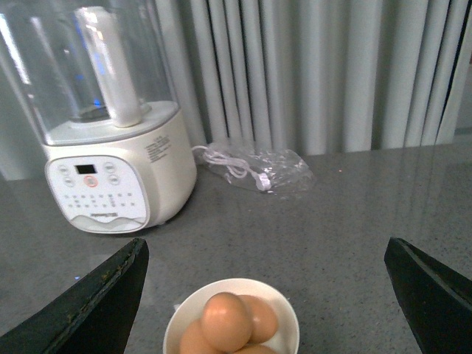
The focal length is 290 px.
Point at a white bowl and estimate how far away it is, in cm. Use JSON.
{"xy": [285, 341], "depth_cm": 26.4}
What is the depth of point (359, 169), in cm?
57.6
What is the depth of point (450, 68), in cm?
55.2
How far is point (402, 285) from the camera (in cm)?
9.0
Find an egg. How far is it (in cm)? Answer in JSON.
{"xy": [226, 321], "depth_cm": 23.2}
